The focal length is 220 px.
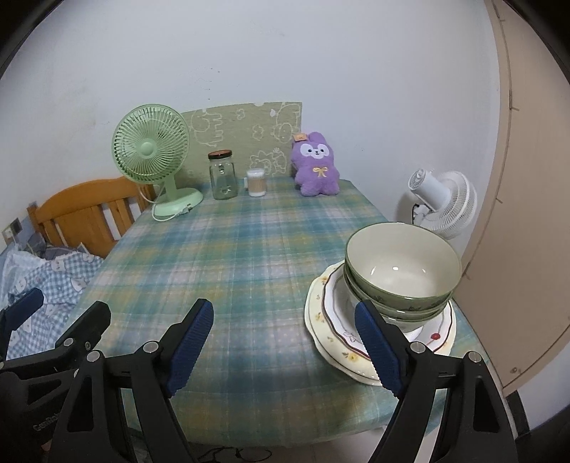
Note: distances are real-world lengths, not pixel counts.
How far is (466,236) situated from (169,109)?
4.881 ft

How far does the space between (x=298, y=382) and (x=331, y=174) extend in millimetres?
556

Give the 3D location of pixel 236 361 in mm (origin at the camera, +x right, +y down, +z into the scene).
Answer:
(-58, 144, 238)

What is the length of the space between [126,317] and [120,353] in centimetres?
7.0

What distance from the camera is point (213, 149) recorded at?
26.31 inches

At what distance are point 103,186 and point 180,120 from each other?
509mm

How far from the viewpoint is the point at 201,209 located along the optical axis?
58.3 centimetres

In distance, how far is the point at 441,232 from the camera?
0.620m

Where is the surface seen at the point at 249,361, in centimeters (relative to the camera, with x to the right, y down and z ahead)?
(-4.1, 14.2, 23.8)

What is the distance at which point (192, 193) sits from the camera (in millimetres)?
643

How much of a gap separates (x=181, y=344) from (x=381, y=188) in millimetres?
889

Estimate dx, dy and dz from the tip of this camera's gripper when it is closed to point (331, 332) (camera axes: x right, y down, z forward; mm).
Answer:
(51, 61, 94)

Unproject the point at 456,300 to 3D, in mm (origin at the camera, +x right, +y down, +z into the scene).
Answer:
(1133, 370, 1071)

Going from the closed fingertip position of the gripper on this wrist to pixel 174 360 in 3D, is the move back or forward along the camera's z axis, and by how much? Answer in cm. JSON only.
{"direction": "back", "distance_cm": 6.4}

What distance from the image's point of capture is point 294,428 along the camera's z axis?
16.8cm

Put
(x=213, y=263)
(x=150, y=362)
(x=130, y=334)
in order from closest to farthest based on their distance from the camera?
(x=150, y=362) < (x=130, y=334) < (x=213, y=263)

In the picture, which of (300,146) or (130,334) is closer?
(130,334)

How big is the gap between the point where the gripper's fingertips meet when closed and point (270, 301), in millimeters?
196

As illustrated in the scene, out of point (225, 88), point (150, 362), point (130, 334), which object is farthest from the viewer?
point (225, 88)

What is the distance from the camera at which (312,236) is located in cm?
45.9

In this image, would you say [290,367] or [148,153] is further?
[148,153]

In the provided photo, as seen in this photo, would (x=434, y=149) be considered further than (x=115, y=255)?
Yes

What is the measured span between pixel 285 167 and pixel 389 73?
539 mm

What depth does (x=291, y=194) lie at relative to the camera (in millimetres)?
645

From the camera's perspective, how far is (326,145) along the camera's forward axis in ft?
2.112

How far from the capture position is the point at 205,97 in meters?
0.560

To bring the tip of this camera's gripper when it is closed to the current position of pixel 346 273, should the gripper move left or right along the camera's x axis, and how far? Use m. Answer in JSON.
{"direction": "right", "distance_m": 0.060}
